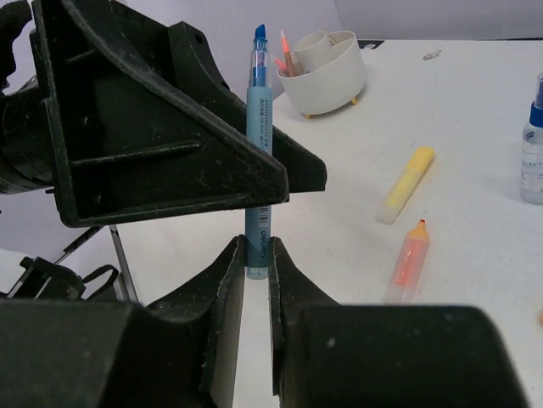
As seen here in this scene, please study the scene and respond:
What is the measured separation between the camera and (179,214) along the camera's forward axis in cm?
12.8

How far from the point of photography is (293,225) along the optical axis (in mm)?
458

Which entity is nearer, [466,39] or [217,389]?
[217,389]

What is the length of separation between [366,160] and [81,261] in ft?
1.901

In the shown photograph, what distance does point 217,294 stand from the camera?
0.275 ft

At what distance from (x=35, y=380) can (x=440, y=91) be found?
0.593 meters

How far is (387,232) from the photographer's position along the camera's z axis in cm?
38.1

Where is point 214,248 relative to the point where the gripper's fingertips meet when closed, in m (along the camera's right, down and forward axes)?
(-0.080, 0.043, 0.351)

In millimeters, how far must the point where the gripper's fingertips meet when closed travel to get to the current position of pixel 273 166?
45

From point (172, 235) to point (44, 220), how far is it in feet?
0.993

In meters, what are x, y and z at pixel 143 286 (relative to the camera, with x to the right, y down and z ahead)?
(-0.200, 0.120, 0.518)

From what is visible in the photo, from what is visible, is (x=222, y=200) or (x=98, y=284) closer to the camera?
(x=222, y=200)

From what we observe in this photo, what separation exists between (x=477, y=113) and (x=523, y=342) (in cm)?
31.1

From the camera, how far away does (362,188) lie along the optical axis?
0.447 meters

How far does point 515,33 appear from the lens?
0.546 metres

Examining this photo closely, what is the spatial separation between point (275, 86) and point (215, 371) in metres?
0.801

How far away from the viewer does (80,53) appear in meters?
0.127

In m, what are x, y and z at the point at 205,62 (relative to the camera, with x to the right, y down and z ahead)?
(-0.036, -0.080, 0.182)

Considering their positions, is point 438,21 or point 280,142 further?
point 438,21

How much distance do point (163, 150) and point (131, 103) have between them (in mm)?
23

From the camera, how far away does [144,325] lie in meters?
0.039

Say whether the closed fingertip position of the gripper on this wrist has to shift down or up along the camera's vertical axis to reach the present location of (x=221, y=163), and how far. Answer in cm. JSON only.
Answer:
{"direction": "up", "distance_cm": 3.3}

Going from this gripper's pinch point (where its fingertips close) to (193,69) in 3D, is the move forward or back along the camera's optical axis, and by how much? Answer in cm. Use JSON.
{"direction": "forward", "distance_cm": 2.6}

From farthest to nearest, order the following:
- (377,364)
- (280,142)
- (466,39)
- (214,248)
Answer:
(466,39) > (214,248) > (280,142) > (377,364)

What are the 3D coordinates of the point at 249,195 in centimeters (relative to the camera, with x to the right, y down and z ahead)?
(-0.8, -0.5, 12.1)

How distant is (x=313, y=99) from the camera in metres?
0.579

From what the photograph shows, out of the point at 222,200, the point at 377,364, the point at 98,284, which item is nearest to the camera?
the point at 377,364
